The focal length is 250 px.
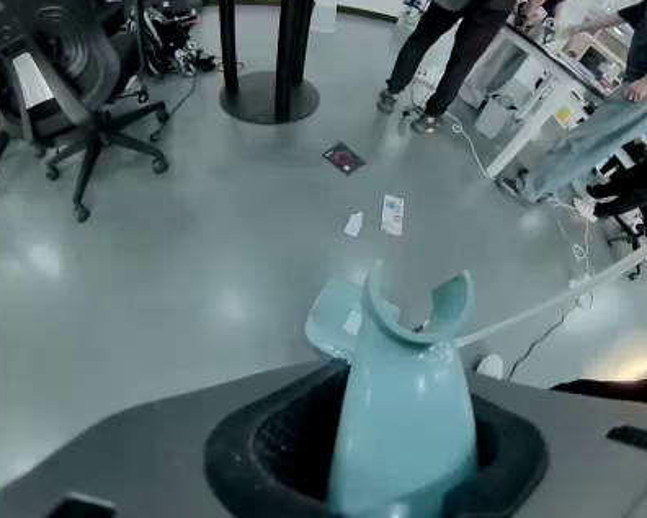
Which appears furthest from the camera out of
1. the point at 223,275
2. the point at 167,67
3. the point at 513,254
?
the point at 167,67

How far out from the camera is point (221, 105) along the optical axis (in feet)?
4.08

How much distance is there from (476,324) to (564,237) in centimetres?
112.5

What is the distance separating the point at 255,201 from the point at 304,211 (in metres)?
0.21

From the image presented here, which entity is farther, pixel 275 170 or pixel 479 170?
pixel 479 170

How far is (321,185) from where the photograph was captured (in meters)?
1.10

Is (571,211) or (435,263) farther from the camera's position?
(571,211)

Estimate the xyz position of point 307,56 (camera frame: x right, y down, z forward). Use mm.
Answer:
(-185, -1574, 1605)

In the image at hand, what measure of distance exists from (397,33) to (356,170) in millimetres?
2596

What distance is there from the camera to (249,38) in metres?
1.64

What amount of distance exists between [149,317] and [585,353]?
2.14 meters

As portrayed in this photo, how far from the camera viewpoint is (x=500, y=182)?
4.039 ft

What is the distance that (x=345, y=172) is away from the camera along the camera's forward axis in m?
1.15

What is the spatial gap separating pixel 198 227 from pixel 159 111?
756mm

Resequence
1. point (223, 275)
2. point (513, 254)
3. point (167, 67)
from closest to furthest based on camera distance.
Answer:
point (223, 275), point (513, 254), point (167, 67)

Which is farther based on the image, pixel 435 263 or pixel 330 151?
pixel 330 151

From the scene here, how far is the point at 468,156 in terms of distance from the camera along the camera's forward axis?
1365 mm

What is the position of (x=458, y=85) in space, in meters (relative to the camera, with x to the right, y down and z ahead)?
(0.718, -0.976, 1.052)

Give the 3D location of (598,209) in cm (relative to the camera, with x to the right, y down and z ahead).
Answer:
(221.2, -37.3, 122.9)

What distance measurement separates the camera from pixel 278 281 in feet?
2.99

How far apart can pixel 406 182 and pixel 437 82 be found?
4.660 ft

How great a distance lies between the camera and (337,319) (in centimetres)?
86.1

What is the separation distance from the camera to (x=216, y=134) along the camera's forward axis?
3.789ft
